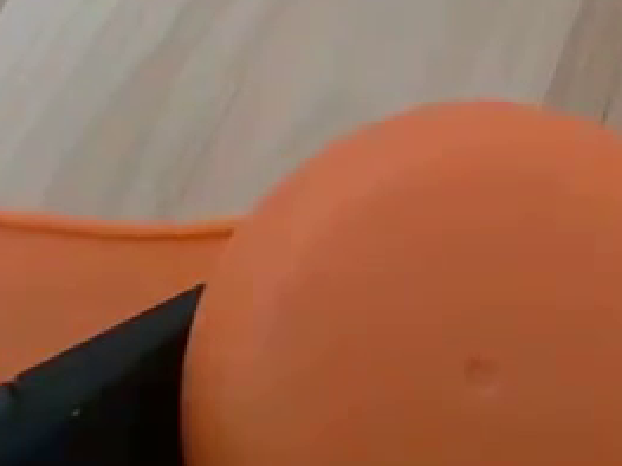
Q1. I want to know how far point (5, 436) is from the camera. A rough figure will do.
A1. about 7 centimeters

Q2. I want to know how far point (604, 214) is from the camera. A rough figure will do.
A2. about 7 centimeters

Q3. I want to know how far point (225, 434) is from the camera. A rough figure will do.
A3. about 7 centimeters

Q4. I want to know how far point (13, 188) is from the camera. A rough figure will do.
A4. about 13 centimeters

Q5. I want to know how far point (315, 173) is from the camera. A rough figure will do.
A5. about 8 centimeters

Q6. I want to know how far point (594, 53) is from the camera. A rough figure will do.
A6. about 12 centimeters

